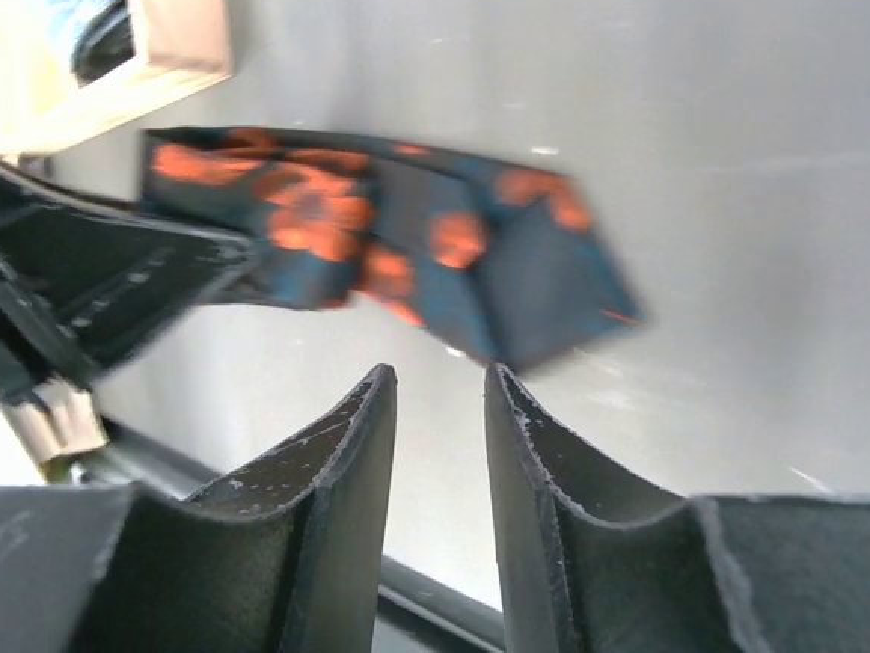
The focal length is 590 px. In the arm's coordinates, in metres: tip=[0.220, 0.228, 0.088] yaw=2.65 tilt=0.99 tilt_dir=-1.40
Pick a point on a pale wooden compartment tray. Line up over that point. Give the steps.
Pale wooden compartment tray: pixel (171, 49)
Going straight down, the gripper lands at: (576, 335)
Gap right in the image ~ -0.225 m
Gap up in the image ~ 0.121 m
Image right, in the arm's axes = (cos(yaw), sin(yaw)) = (cos(2.65), sin(2.65)) = (-0.882, 0.472)
Image up, in the arm's axes = (-sin(yaw), cos(yaw)) = (-0.472, -0.882)
Move = gap right * image right + gap up * image up = -0.225 * (-0.882, 0.472) + 0.121 * (-0.472, -0.882) = (0.141, -0.213) m
Target = tip + move = (0.220, 0.228) + (0.141, -0.213) = (0.361, 0.015) m
Length of the move = sqrt(0.141**2 + (-0.213)**2) = 0.255 m
Lined up before the move (within 0.02 m)? 0.255 >= 0.02, so no
